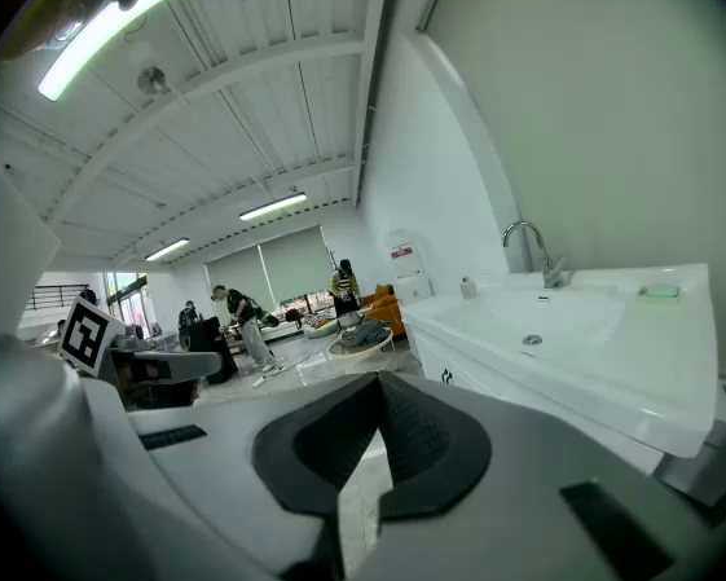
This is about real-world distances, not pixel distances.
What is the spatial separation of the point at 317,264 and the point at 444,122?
13.416ft

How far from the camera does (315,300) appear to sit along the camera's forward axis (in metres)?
4.778

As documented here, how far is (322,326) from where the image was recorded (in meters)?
4.151

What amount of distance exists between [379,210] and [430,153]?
1.843 meters

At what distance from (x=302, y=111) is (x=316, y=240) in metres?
3.013

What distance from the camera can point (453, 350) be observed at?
0.583 metres

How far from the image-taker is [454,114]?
28.47 inches

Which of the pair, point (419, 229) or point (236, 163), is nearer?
point (419, 229)

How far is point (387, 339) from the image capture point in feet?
5.292

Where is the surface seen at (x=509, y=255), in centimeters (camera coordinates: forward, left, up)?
(79.0, -70.4, 16.0)

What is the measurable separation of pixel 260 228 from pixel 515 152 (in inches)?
195.55

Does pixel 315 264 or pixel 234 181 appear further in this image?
pixel 315 264

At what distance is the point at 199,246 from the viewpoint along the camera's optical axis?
420.6 cm

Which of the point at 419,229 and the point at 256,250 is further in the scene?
the point at 256,250

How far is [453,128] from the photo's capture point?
2.546 ft

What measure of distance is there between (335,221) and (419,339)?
13.163ft

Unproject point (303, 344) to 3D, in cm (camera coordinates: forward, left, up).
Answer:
(390.7, 121.7, -111.5)

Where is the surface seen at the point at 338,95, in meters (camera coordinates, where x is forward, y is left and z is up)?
(1.506, 0.302, 2.051)

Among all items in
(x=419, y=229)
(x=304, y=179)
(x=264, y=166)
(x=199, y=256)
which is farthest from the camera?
(x=199, y=256)

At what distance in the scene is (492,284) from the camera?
0.892 meters

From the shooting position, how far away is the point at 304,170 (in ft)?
8.861

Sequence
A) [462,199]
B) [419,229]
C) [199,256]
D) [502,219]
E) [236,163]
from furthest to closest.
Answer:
[199,256], [236,163], [419,229], [462,199], [502,219]

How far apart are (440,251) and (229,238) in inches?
195.87
